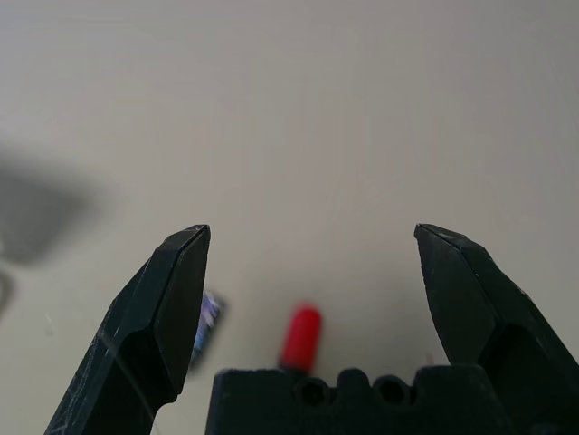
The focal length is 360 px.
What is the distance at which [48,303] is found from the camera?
0.20 m

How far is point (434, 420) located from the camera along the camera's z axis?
0.06m

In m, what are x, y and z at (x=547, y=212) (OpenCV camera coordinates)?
(0.195, -0.004, 0.261)

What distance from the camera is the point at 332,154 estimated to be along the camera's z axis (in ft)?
0.87

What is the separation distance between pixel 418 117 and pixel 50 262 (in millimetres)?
285

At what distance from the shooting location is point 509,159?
28.2 centimetres

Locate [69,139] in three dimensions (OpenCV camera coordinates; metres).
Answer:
(-0.153, -0.056, 0.252)

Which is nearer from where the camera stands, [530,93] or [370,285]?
[370,285]

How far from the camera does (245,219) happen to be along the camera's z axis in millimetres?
235

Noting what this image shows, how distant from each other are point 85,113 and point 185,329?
0.23m

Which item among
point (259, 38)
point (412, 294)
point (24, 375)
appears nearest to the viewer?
point (24, 375)

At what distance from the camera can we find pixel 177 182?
24.3cm

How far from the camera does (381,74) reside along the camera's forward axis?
313 millimetres

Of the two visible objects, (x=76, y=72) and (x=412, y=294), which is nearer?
(x=412, y=294)

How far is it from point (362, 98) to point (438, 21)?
15.0cm

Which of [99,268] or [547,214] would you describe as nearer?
[99,268]

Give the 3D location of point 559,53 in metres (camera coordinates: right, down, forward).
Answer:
(0.276, -0.165, 0.354)

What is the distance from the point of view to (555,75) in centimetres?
33.6

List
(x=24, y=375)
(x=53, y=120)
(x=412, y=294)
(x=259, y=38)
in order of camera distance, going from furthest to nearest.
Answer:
(x=259, y=38), (x=53, y=120), (x=412, y=294), (x=24, y=375)

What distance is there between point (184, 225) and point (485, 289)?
0.18 metres

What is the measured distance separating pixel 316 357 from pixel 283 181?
117 millimetres

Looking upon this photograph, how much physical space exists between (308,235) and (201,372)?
103 millimetres

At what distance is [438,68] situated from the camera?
325 mm
